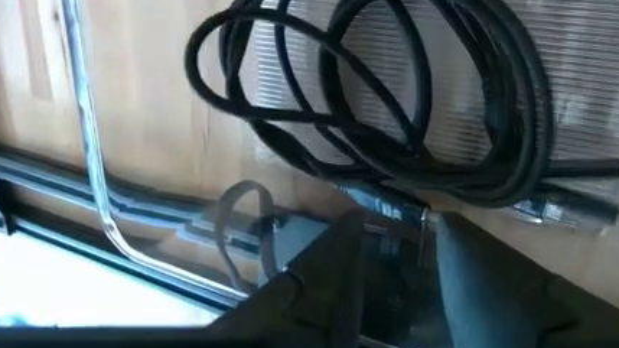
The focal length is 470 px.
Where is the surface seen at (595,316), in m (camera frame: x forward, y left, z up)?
(0.058, -0.037, -0.019)

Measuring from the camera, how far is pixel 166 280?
0.362 m

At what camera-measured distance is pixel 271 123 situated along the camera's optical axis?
285 millimetres

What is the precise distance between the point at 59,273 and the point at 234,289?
19.0 cm

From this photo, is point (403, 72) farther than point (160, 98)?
No

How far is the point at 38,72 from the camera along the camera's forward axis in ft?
1.216

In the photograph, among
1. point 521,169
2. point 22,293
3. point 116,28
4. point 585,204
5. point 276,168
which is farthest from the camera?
point 22,293

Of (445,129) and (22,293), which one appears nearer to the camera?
(445,129)

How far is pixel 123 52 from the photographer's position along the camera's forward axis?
0.325m

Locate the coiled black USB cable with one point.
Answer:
(387,74)

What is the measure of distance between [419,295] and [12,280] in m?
0.405

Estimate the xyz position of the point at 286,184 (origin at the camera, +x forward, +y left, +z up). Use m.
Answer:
(0.300, 0.014, -0.006)

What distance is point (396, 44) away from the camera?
23.7cm

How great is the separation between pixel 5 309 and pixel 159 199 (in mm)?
282

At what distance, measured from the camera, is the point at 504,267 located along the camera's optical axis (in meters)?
0.073

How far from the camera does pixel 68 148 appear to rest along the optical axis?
15.19 inches

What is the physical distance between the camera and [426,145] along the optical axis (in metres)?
0.248

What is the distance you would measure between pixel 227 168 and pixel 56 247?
0.188 m
